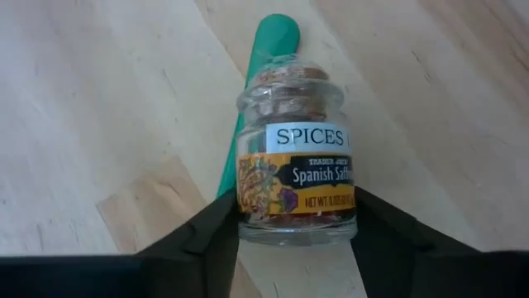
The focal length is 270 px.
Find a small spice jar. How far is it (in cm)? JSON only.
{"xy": [294, 165], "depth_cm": 7.9}
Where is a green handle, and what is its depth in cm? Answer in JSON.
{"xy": [276, 41], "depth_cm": 12.1}
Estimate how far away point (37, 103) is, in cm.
12.6
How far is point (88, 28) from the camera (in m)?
0.130
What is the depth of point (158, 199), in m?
0.119
